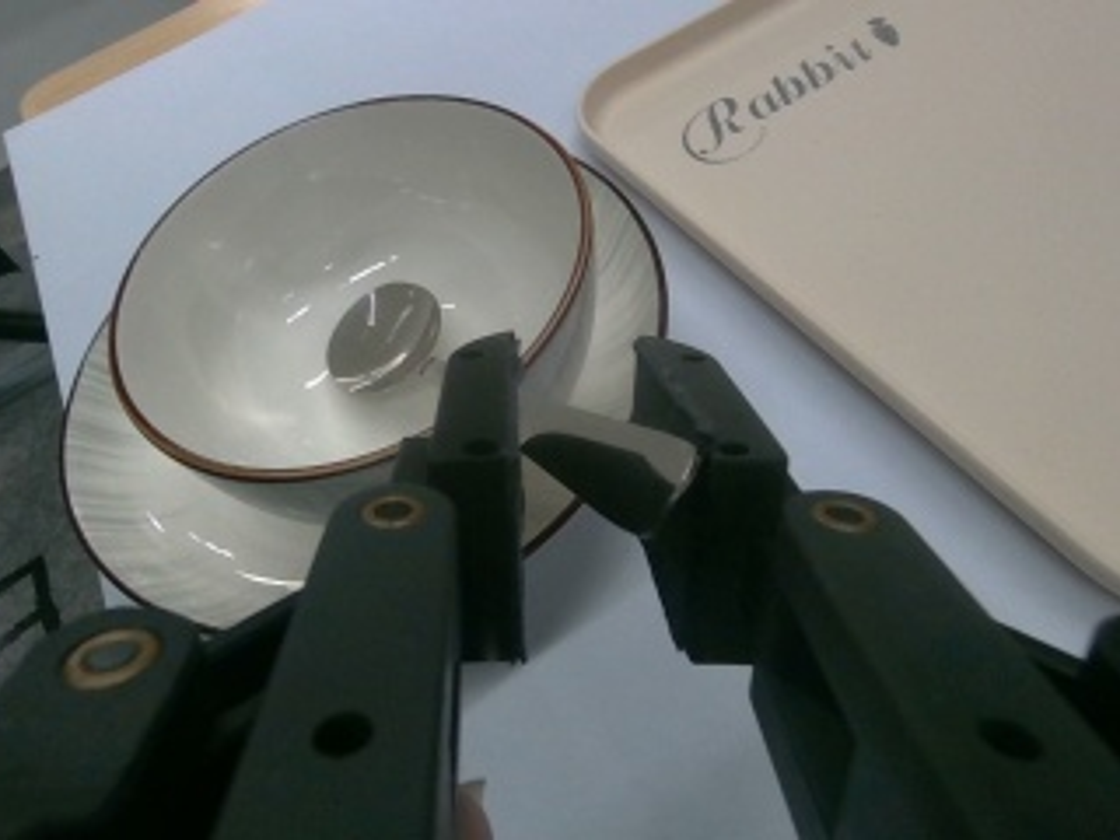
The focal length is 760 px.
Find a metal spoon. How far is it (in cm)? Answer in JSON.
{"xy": [383, 334], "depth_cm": 21.3}
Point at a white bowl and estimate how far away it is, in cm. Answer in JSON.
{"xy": [257, 295], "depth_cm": 21.2}
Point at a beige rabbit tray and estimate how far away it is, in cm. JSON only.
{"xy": [1013, 264], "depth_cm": 22.2}
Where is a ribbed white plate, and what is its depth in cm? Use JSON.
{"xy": [148, 509], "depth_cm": 21.0}
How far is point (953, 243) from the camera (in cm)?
23.1
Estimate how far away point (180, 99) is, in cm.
38.2
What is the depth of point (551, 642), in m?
0.189
